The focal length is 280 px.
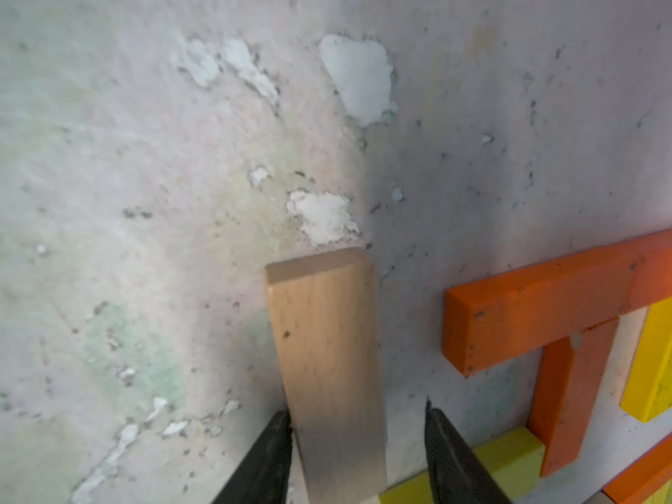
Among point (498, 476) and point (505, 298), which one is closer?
point (505, 298)

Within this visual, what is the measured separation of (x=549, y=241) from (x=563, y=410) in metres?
0.084

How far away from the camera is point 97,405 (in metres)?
0.080

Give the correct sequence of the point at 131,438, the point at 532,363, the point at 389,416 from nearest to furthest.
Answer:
the point at 131,438 → the point at 389,416 → the point at 532,363

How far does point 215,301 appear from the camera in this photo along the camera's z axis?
0.082 m

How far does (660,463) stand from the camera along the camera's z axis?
225mm

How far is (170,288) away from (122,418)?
40mm

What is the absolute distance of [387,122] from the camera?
83 mm

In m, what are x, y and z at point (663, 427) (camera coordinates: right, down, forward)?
(0.286, 0.143, 0.226)

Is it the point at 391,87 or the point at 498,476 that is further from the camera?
the point at 498,476

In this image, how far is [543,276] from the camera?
0.346ft

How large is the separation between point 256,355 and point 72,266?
5.0cm

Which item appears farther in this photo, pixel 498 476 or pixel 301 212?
pixel 498 476

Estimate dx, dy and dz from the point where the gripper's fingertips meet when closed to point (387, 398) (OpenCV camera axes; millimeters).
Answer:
(15, 2, 20)

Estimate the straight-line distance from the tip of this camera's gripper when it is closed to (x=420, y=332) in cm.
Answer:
4.0

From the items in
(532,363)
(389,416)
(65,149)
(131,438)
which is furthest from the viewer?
(532,363)

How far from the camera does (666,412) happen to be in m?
0.217

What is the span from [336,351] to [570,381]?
0.416 ft

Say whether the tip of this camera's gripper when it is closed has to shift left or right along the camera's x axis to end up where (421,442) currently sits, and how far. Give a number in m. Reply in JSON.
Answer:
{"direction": "right", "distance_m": 0.034}

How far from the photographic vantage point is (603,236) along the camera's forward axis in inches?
5.03

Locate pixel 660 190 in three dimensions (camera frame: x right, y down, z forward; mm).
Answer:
(160, -29, 131)

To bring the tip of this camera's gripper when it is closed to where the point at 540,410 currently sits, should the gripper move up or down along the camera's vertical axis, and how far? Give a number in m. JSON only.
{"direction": "down", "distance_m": 0.026}

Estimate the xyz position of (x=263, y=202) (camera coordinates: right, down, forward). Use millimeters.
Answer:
(-20, -12, 79)

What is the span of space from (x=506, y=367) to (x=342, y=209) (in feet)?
0.373

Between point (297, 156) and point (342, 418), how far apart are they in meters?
0.074

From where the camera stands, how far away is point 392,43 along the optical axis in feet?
0.255

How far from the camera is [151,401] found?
84 millimetres
